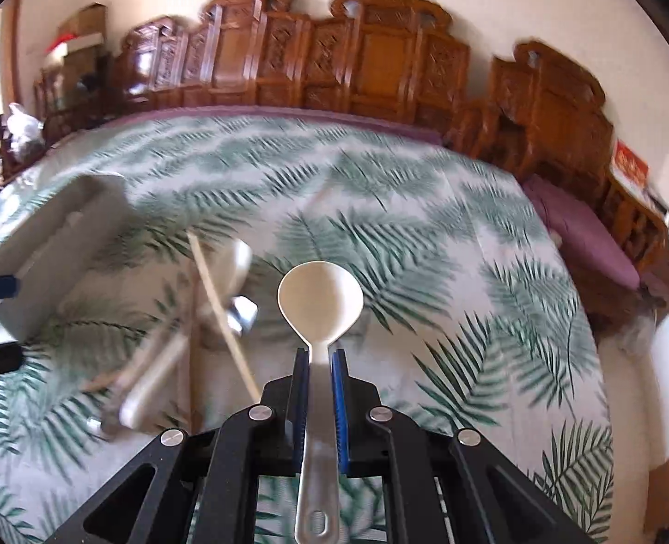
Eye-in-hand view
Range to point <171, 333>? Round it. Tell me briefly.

About 17 centimeters.

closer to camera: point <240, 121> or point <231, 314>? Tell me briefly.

Point <231, 314>, I think.

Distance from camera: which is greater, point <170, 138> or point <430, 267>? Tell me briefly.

Point <170, 138>.

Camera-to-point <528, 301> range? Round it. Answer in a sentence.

The camera is 24 centimeters from point <528, 301>.

